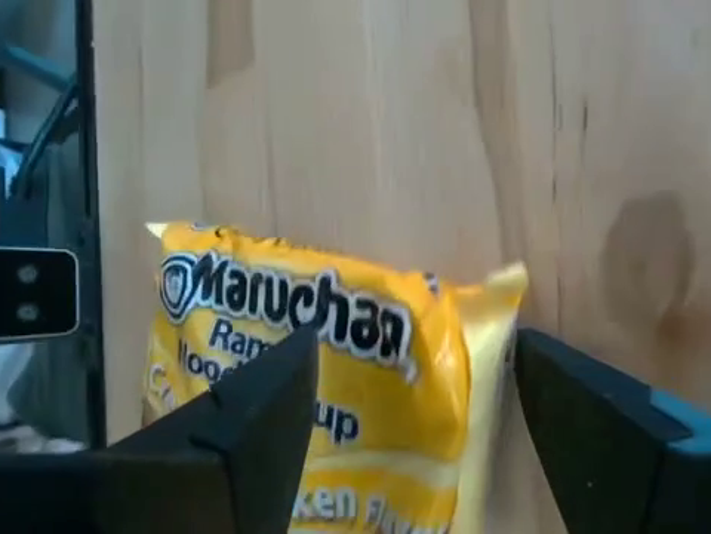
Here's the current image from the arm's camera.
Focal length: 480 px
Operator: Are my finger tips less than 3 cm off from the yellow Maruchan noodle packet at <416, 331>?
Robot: Yes
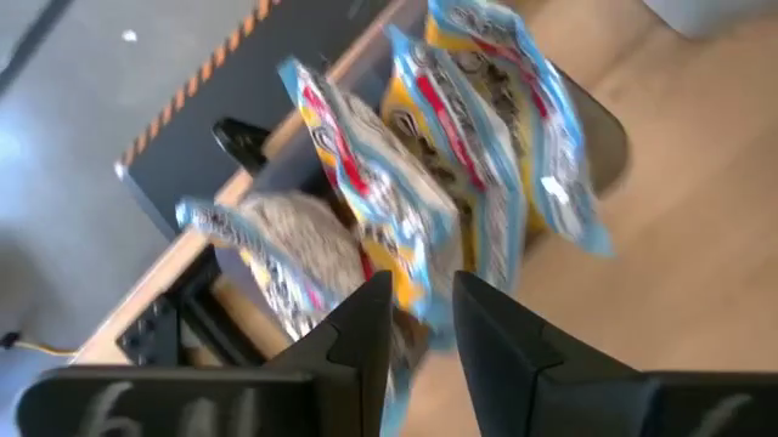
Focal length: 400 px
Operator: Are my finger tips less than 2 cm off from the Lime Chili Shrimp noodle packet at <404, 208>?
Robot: No
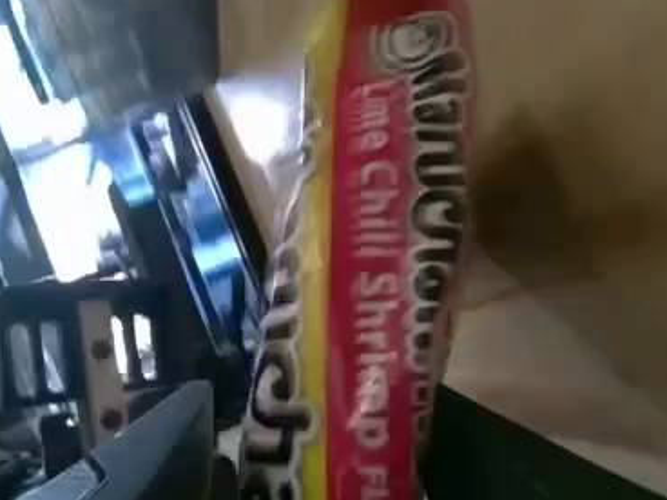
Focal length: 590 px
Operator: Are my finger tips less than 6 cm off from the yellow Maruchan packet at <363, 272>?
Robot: Yes
